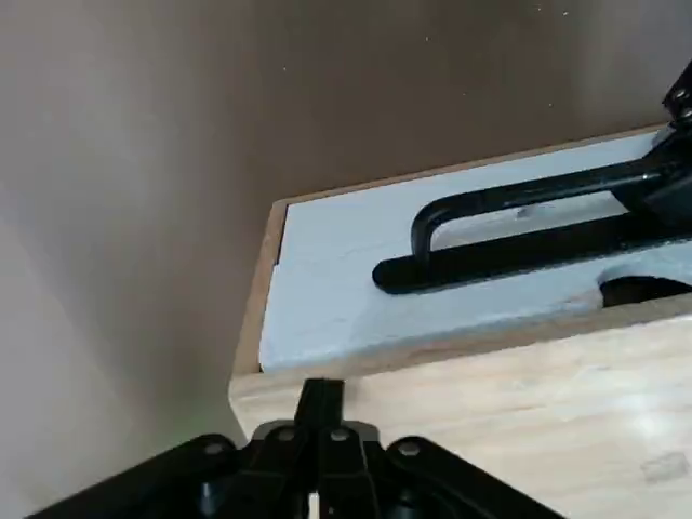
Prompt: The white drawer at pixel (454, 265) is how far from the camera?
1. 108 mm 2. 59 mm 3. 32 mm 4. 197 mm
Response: 4.

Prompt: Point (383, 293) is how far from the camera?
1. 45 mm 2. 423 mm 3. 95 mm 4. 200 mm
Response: 4.

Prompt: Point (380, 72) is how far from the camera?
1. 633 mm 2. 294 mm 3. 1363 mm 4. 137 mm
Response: 2.

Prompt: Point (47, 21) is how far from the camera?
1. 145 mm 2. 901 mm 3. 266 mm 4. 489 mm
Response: 3.

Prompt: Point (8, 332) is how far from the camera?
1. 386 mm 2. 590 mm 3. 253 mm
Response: 1.

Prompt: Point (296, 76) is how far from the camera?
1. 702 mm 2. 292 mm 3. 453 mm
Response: 2.

